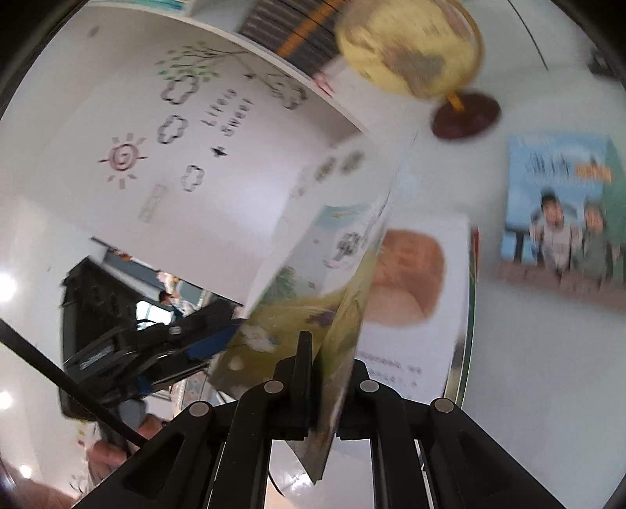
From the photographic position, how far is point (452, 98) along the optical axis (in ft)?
0.833

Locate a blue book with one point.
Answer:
(563, 212)

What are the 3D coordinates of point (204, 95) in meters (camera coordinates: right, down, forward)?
(-0.798, -1.291, 1.212)

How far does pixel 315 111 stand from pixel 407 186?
6.218 feet

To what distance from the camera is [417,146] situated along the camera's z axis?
0.346 metres

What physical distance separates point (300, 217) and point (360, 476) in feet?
1.809

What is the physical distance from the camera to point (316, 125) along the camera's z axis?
173.5cm

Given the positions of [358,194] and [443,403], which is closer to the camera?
[443,403]

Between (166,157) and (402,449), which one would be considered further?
(166,157)

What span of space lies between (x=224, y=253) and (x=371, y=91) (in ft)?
4.146

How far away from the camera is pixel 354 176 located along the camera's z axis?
47.2 cm

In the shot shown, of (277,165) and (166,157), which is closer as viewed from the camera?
(166,157)

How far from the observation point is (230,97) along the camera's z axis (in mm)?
1322

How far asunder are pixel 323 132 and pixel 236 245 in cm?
120.4

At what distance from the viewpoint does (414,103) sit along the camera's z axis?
0.392 metres

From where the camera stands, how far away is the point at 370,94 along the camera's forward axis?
16.28 inches

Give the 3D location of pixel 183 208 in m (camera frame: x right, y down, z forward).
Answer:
(-0.801, -0.413, 1.254)

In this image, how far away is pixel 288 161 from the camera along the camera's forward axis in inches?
63.79
